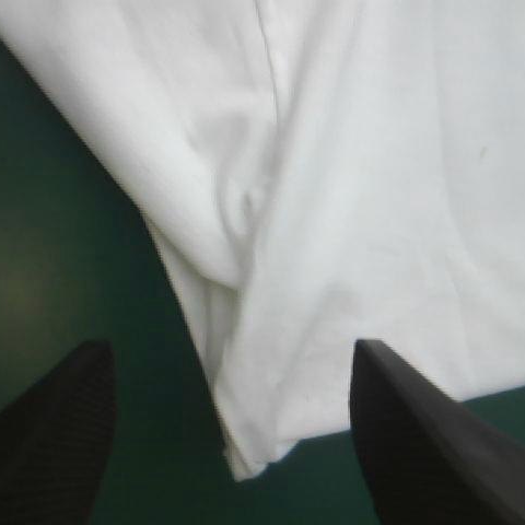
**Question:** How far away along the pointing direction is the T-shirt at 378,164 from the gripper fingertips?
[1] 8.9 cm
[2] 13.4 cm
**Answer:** [2]

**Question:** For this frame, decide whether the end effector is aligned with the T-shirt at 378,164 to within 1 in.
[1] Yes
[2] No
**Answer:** [2]

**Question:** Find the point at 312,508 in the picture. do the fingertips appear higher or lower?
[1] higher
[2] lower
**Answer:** [1]

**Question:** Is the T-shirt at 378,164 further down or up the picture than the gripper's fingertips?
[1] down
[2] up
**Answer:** [2]

